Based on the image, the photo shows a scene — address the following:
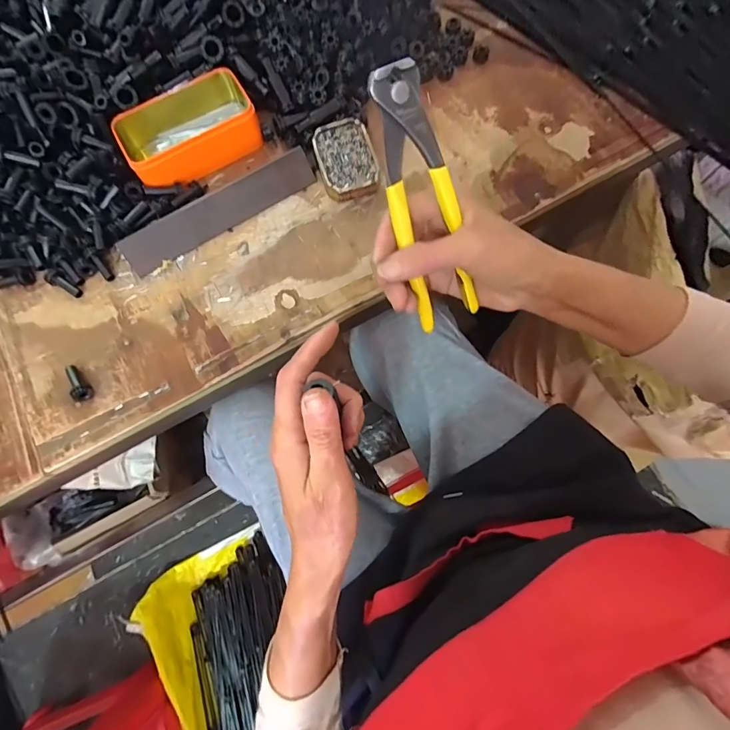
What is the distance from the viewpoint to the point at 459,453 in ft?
1.597

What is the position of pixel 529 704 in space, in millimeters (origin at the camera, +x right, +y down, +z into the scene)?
(78, 160, 195)

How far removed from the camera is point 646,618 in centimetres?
20.0

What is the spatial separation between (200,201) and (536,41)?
1.433ft

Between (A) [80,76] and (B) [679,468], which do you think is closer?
(A) [80,76]

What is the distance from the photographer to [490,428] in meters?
0.472

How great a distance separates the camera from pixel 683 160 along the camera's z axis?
20.52 inches

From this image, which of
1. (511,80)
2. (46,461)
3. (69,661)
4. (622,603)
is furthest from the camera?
(69,661)

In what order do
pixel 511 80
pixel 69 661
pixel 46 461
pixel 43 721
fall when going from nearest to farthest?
pixel 46 461, pixel 511 80, pixel 43 721, pixel 69 661

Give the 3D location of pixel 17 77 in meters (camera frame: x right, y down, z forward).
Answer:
(-0.346, -0.286, 0.410)

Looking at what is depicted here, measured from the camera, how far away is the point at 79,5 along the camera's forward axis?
0.465 meters

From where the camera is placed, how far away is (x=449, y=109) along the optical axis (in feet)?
1.566

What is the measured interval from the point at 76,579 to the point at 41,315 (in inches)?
36.24

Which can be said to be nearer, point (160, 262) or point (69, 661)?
point (160, 262)

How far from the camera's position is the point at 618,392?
0.574 metres

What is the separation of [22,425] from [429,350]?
1.383 ft

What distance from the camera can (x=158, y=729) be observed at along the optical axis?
2.688ft

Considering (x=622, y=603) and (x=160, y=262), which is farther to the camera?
(x=160, y=262)

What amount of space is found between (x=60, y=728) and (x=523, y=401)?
118.7 cm

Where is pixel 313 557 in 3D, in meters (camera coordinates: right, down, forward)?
(-0.032, 0.119, 0.255)

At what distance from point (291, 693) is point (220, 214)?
429 mm

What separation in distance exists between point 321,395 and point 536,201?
350mm

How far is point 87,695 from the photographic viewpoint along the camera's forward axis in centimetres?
93.0
